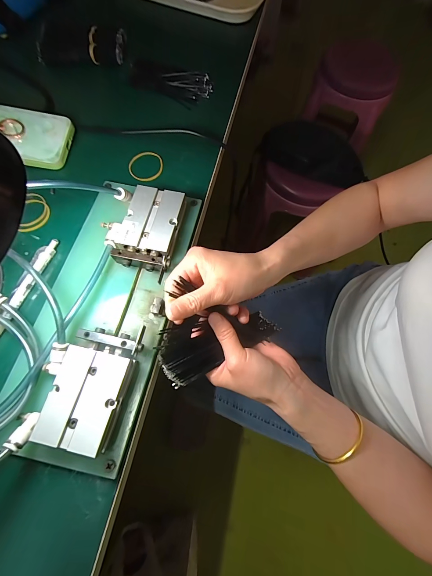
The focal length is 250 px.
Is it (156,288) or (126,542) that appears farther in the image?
(126,542)

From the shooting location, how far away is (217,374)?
256 mm

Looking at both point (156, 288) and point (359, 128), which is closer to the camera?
point (156, 288)

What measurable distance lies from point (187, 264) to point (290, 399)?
15.8 centimetres

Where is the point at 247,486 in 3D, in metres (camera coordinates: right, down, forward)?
(0.113, 0.686, 0.894)

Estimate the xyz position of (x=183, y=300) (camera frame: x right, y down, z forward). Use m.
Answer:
(-0.027, 0.010, 0.220)

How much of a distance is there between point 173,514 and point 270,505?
1.122ft

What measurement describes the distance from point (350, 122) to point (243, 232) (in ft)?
2.633

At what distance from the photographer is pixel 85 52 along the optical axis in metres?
0.387

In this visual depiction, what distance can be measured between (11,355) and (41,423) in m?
0.085

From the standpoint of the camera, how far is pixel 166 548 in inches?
26.93

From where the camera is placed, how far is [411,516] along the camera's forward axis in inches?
8.50

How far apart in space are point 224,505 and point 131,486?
30.5 cm

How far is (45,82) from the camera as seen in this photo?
0.379 metres

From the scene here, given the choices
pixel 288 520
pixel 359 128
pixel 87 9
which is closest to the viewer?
pixel 87 9

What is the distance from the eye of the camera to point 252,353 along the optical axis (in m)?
0.238

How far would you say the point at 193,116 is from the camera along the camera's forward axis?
1.180ft

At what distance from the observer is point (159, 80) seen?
1.227ft

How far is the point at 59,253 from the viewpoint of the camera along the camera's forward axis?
292 millimetres

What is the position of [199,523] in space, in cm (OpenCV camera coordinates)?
(-4.3, 69.0, 76.8)

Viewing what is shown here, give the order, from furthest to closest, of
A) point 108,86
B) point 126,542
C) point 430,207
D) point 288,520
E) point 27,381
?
point 288,520 > point 126,542 > point 108,86 > point 430,207 > point 27,381

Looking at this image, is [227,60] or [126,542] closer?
[227,60]

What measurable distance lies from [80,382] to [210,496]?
2.799 ft
